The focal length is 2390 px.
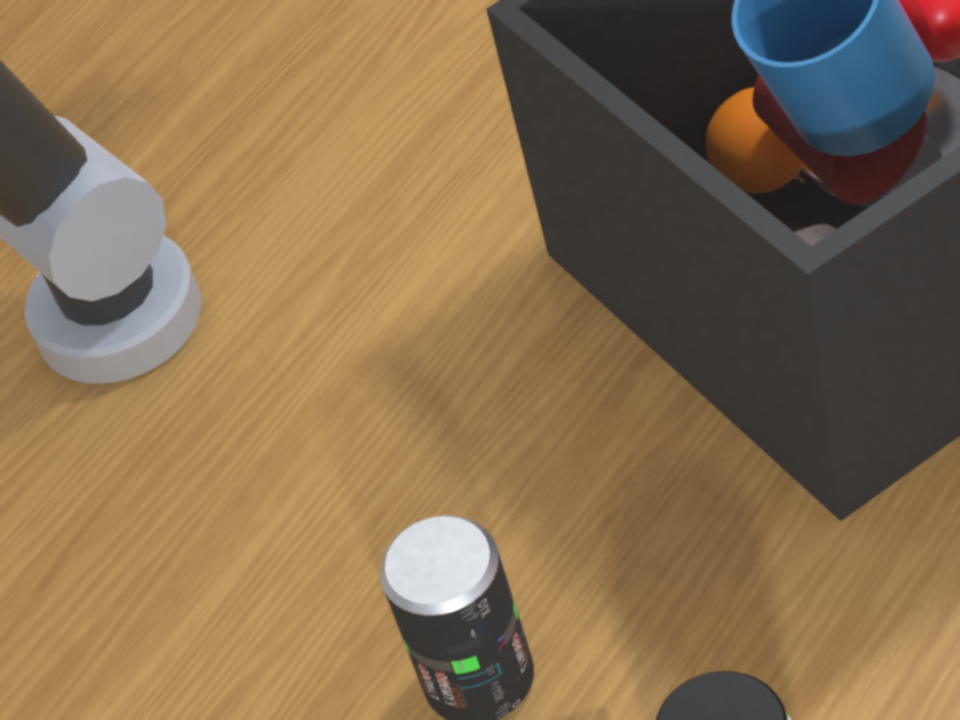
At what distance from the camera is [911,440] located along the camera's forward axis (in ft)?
4.619

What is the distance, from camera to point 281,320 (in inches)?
63.28

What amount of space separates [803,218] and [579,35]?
0.687ft

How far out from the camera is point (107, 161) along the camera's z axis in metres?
1.520

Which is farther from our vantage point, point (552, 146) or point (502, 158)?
point (502, 158)

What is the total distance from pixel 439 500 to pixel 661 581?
0.156 meters

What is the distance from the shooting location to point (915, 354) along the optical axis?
1.356 m

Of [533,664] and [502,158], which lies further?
[502,158]

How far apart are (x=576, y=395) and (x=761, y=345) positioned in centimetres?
18.5

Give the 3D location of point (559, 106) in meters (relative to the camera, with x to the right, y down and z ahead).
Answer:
(0.047, -0.151, 1.423)

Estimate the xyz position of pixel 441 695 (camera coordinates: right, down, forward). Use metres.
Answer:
(-0.022, 0.189, 1.350)

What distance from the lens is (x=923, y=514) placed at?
1.406 meters

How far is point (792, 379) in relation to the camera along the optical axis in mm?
1352

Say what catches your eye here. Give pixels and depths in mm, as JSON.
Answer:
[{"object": "can", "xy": [458, 618], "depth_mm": 1287}]

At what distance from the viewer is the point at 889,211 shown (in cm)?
126.8

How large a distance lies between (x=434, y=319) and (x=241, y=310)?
0.138 metres

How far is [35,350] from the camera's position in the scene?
1.634m

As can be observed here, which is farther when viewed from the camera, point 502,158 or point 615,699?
point 502,158
